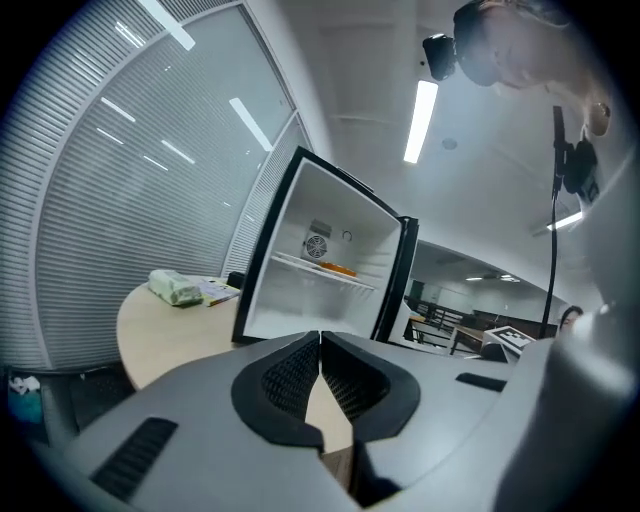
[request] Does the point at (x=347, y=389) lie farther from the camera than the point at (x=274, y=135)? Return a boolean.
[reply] False
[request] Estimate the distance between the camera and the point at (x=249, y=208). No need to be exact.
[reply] Around 45 inches
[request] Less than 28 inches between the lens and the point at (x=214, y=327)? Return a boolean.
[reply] True
